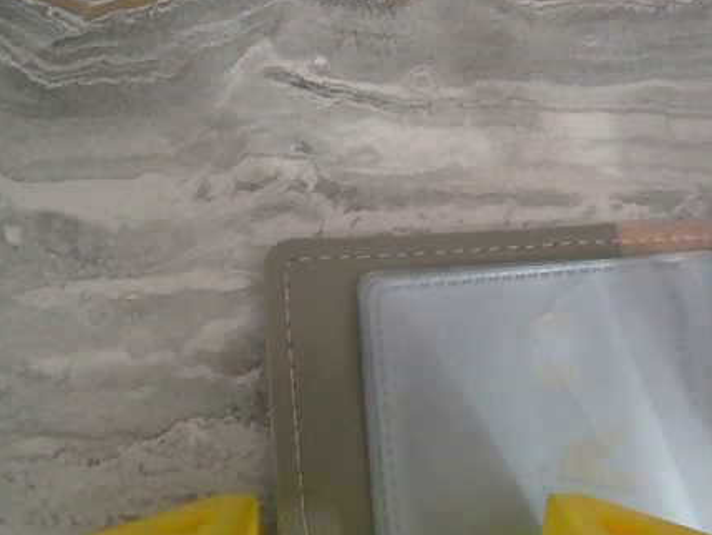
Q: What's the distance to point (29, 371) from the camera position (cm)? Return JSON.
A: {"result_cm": 9.4}
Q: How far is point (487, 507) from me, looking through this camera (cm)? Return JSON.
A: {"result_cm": 10.0}
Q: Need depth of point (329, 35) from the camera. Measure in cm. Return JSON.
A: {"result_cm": 10.8}
